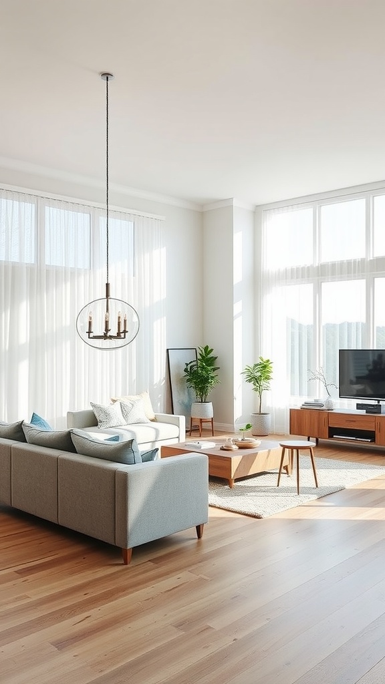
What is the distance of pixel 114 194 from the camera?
8.12 m

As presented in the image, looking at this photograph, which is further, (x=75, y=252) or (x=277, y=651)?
(x=75, y=252)

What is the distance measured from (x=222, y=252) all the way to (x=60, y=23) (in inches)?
214

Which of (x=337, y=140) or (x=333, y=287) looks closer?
(x=337, y=140)

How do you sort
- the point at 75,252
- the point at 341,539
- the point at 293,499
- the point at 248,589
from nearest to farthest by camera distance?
1. the point at 248,589
2. the point at 341,539
3. the point at 293,499
4. the point at 75,252

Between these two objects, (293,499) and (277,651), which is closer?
(277,651)

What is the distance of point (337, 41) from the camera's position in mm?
4156

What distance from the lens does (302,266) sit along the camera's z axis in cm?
872

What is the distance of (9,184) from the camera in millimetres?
6902

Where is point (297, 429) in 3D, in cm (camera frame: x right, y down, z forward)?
(144, 121, 810)

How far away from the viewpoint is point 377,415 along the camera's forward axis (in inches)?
289

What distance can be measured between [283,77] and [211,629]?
4.03m

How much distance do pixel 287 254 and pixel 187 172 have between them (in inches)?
88.5

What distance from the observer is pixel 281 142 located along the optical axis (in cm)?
630

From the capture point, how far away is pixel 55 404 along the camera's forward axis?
23.8 ft

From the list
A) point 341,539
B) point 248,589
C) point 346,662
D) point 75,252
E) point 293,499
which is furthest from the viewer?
point 75,252

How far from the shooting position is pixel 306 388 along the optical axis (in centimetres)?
867

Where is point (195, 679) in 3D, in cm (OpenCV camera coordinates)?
(1, 134, 235)

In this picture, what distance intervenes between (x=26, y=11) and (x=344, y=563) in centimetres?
404

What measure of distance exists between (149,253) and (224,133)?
2790mm

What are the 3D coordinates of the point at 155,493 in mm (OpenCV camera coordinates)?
(-234, 961, 3730)

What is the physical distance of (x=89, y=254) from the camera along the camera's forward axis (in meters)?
7.71

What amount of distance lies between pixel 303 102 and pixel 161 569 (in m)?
4.04
